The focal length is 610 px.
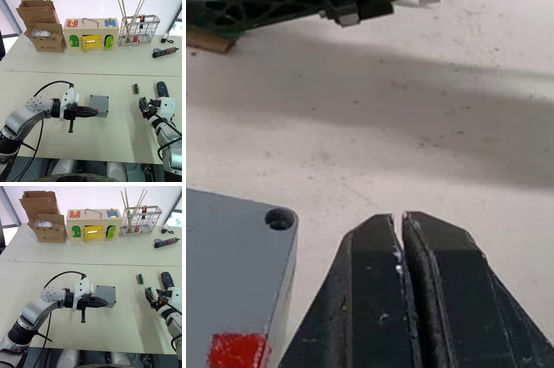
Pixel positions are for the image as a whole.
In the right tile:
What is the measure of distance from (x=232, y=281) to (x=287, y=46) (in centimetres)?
19.1

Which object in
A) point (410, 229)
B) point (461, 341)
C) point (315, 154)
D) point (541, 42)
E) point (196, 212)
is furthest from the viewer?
point (541, 42)

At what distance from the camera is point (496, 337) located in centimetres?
6.7

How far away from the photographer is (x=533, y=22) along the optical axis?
1.222 feet

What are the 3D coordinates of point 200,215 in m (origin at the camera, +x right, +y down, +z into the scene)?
(-0.042, 0.008, 0.148)

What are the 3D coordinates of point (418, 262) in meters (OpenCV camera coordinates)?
(0.006, 0.010, 0.080)

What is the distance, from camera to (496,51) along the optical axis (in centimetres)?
34.0

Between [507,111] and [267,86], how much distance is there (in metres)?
0.117

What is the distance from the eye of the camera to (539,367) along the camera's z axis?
0.215 feet

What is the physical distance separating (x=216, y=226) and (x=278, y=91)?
0.459 ft

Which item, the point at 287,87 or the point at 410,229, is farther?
the point at 287,87

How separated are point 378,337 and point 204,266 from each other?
0.081 meters

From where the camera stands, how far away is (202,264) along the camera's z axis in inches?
5.42

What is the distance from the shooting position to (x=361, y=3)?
265 millimetres

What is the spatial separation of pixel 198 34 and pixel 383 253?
242mm

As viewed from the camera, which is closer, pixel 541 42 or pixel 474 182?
pixel 474 182

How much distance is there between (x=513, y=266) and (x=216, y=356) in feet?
0.445

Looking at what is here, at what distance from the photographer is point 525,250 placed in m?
0.235

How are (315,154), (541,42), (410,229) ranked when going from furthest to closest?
1. (541,42)
2. (315,154)
3. (410,229)

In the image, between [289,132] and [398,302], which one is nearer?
[398,302]

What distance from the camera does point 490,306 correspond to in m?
0.071

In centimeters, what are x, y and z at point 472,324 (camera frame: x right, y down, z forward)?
(1.1, 1.6, 6.8)

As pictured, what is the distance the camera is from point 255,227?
0.148 meters
